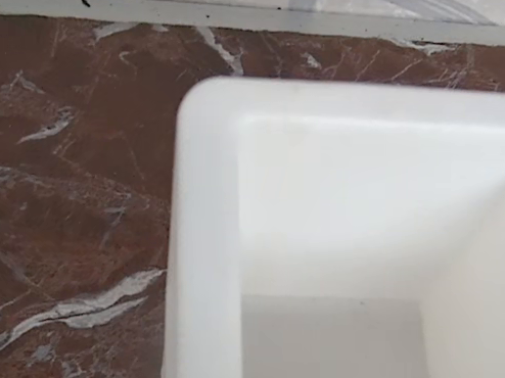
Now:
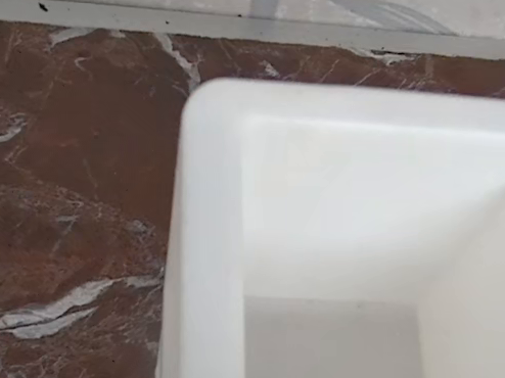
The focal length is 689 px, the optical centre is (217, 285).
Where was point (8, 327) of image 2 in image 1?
[61, 317]
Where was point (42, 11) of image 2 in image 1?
[85, 7]
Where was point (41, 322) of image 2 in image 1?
[93, 311]
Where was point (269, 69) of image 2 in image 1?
[311, 61]
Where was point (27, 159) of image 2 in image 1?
[75, 152]
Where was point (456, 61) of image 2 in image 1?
[497, 51]
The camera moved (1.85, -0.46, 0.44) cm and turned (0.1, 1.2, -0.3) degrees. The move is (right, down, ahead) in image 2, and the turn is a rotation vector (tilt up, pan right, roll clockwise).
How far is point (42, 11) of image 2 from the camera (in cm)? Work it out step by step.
Match in image 1: (85, 7)
Lens distortion: small, but non-square pixels can throw off triangulation
Estimated depth ≈ 44.7 cm
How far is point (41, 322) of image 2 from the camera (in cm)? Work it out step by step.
Match in image 1: (93, 311)
Lens distortion: small
With the camera's turn undone = (93, 311) rotated by (-0.1, -1.2, 0.3) degrees = (78, 312)
Disparity in x = 78 - 41 = 37 px
Pixels from centre = 78 - 217 = -139 px
Depth = (focal length · move right - pixels from centre · move ahead) / disparity = (689 · 1.85 - (-139) · 0.44) / 37 = (1274.65 - (-61.16)) / 37 = 1335.81 / 37 = 36.1 cm
